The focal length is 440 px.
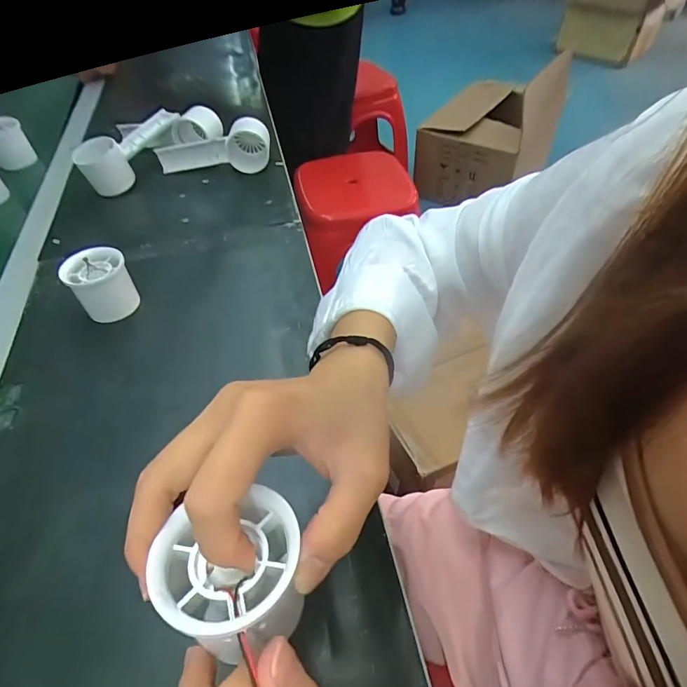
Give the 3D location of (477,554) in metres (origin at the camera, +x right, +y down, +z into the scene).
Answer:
(0.130, 0.204, 0.426)

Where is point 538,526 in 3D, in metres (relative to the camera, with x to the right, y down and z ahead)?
(0.157, 0.147, 0.354)

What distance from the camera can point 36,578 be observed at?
279 millimetres

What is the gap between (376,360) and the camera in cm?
24.4

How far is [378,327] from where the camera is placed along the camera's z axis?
28.5 cm

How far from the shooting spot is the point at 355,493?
17.4cm

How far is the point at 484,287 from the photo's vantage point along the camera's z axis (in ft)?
1.004

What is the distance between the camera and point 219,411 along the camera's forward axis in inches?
7.14

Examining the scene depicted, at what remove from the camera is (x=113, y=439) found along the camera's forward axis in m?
0.349

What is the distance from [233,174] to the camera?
62.4cm

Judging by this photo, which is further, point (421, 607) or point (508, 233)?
point (421, 607)

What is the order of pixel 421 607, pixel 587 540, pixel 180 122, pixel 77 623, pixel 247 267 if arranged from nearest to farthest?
pixel 587 540 → pixel 77 623 → pixel 421 607 → pixel 247 267 → pixel 180 122

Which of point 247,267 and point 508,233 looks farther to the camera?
point 247,267

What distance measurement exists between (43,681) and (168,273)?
14.15 inches

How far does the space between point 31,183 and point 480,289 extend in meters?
0.642

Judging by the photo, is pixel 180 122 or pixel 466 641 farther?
pixel 180 122

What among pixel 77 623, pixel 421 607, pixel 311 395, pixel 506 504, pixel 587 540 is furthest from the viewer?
pixel 421 607

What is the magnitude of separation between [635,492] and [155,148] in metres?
0.728

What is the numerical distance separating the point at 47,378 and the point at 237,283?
197mm

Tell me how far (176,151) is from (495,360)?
56.8 centimetres

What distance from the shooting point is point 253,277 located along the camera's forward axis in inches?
19.00

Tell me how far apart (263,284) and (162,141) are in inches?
13.79

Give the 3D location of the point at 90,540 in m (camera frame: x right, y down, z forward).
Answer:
(-0.169, 0.132, 0.295)
